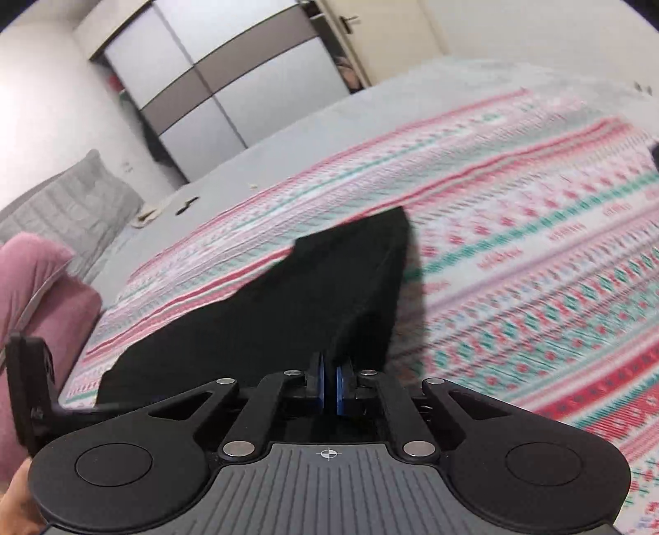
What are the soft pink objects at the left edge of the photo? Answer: They are pink pillows or cushions.
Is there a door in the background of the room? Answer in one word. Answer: Yes
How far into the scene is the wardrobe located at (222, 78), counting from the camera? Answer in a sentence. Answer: The camera is 5.4 feet from the wardrobe located at (222, 78).
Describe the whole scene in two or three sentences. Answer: A gripper is positioned over a bed, with a piece of black cloth in front of its jaws. The bed has a patterned cover in pink, red, green and white, with pillows off to the left. Behind it are white walls, a door and a large wardrobe with sliding panels.
